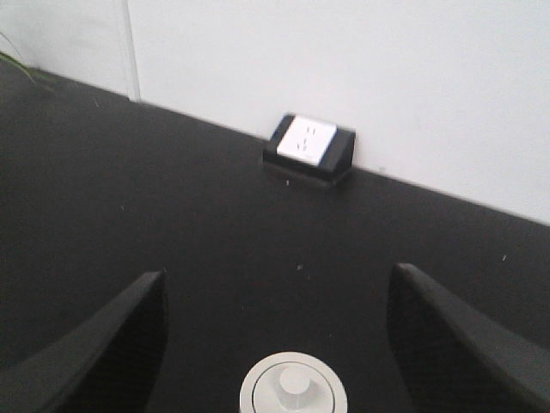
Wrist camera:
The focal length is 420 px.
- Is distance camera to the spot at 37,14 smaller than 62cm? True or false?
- false
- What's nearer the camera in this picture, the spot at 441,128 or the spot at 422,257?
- the spot at 422,257
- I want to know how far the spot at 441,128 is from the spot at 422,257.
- ~22.6cm
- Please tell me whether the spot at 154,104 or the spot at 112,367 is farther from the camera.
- the spot at 154,104
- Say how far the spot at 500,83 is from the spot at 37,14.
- ~112.1cm
